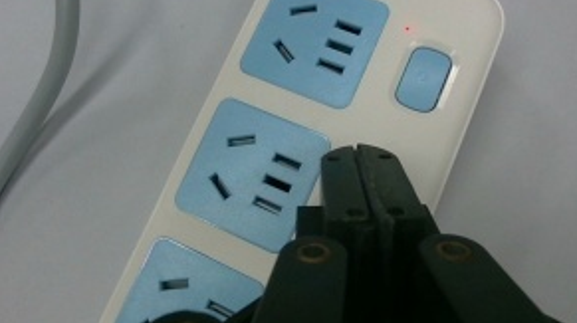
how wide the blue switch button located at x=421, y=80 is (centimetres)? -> 1.1 cm
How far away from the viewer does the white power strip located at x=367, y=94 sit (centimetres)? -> The white power strip located at x=367, y=94 sits about 11.7 cm away.
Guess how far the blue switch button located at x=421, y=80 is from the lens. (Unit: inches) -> Approximately 4.6 in.
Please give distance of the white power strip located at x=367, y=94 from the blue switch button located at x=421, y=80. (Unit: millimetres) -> Roughly 15 mm in a straight line.
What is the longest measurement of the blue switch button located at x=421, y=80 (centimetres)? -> Roughly 1.7 cm.
